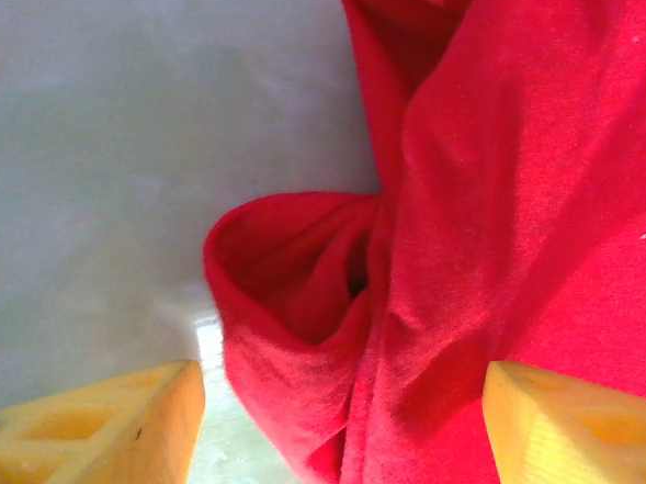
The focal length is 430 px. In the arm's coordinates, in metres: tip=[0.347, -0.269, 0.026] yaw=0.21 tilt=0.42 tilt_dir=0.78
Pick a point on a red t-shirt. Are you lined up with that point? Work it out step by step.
Red t-shirt: at (524, 232)
Where the gripper would land: (342, 355)
Gap right in the image ≈ 0.034 m
Gap up in the image ≈ 0.030 m
Image right, in the arm's axes = (cos(yaw), sin(yaw)) = (cos(0.21), sin(0.21)) = (0.978, 0.208)
Image up, in the arm's axes = (-sin(yaw), cos(yaw)) = (-0.208, 0.978)
Move = gap right × image right + gap up × image up = 0.034 × (0.978, 0.208) + 0.030 × (-0.208, 0.978) = (0.027, 0.036) m
Goal = tip + move = (0.347, -0.269) + (0.027, 0.036) = (0.374, -0.233) m
Distance to move = √(0.027² + 0.036²) = 0.045 m
Lined up (within 0.02 m)? 0.045 ≥ 0.02, so no
